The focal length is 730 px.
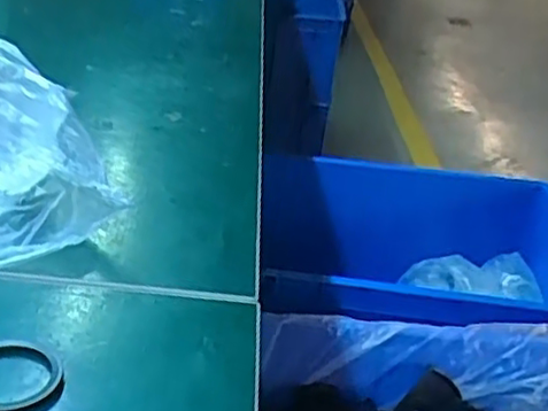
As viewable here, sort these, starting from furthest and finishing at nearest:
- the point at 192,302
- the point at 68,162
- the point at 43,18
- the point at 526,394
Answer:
the point at 43,18
the point at 526,394
the point at 68,162
the point at 192,302

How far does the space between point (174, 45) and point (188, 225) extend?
1.237 ft

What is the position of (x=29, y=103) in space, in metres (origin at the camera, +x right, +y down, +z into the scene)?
(-0.159, -0.067, 0.469)

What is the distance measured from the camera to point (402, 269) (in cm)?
139.2

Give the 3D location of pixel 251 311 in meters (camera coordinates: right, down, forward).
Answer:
(-0.013, 0.059, 0.409)

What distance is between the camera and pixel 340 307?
98.5 centimetres

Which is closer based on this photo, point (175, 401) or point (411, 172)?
point (175, 401)

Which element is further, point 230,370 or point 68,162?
point 68,162

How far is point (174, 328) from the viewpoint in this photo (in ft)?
1.258

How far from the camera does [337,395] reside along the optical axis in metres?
0.898

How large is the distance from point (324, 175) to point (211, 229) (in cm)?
79.8

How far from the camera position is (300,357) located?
2.966ft

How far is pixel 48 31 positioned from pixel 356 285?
1.753 feet

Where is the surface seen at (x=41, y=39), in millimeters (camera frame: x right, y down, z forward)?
(-305, -219, 949)

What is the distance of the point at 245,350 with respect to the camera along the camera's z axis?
37.6 cm

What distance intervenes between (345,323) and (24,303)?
55.2 cm

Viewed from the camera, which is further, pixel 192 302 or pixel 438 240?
pixel 438 240

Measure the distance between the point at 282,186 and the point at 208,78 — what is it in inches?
22.23

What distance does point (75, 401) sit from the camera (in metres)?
0.328

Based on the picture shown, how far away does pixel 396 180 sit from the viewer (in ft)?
4.195

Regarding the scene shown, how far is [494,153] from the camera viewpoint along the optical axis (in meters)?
2.572

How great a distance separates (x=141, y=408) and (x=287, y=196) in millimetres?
959

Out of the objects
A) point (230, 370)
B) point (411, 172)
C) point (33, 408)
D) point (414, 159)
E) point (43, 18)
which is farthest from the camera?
point (414, 159)
